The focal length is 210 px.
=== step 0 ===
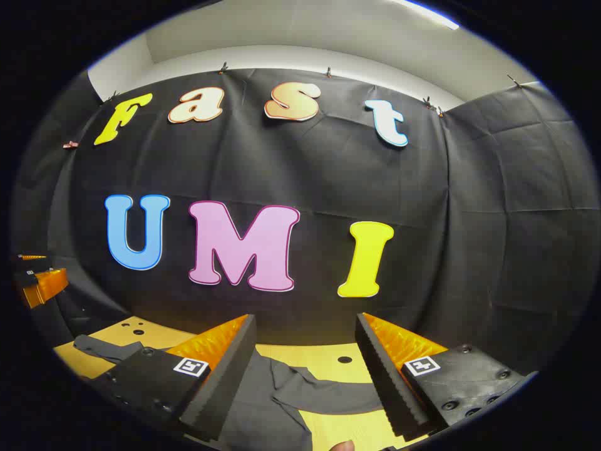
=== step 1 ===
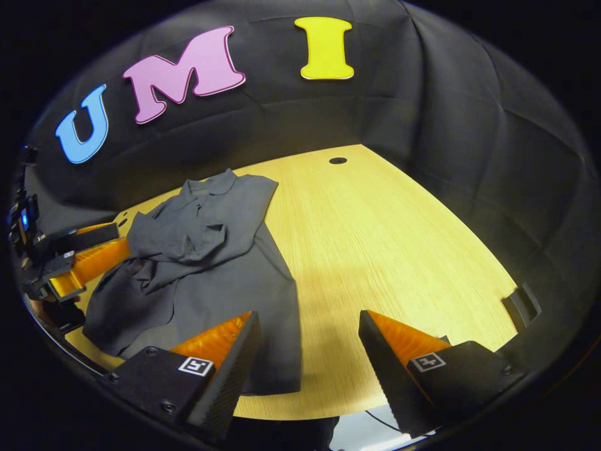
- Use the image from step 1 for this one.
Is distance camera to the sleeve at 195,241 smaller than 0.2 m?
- No
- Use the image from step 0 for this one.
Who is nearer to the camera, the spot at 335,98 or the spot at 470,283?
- The spot at 470,283
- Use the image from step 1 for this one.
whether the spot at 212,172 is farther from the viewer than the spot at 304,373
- Yes
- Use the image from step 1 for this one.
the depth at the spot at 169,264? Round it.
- Roughly 0.32 m
